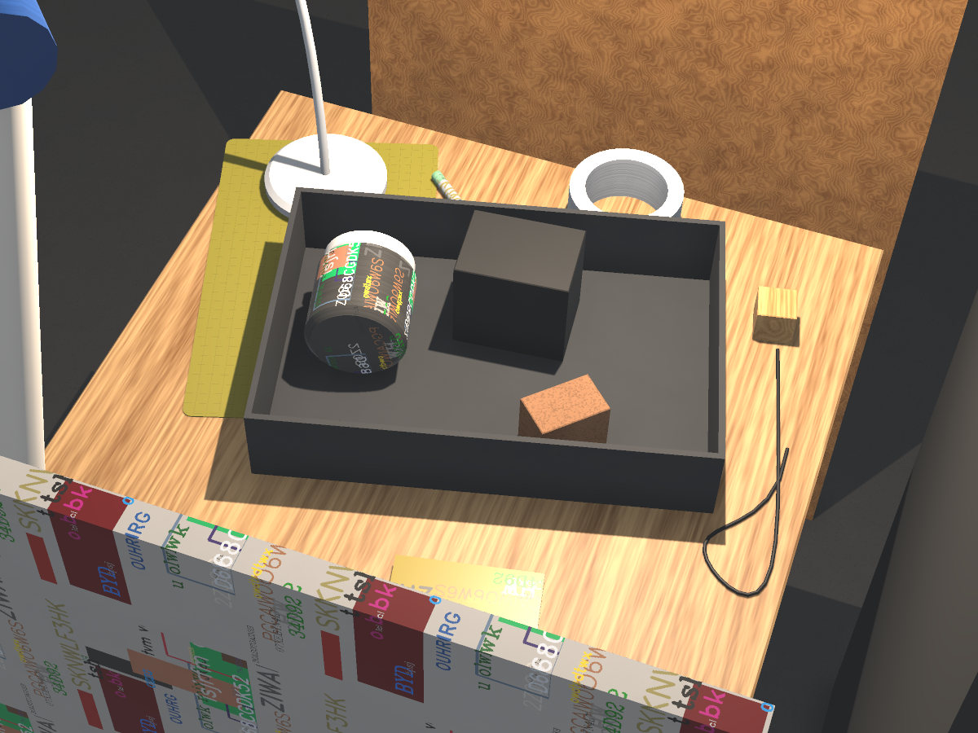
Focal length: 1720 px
more distant of the battery at <445, 186> / the surface at <621, 95>: The surface at <621, 95>
range to the surface at <545, 446>: 135cm
the block at <775, 314> camera depth: 150cm
the surface at <883, 193> z distance from camera: 188cm
nearest to cam (the surface at <580, 151>|the jar at <362, 302>): The jar at <362, 302>
the surface at <717, 487> or the surface at <248, 177> in front: The surface at <717, 487>
the surface at <669, 86> distance to camera: 187cm
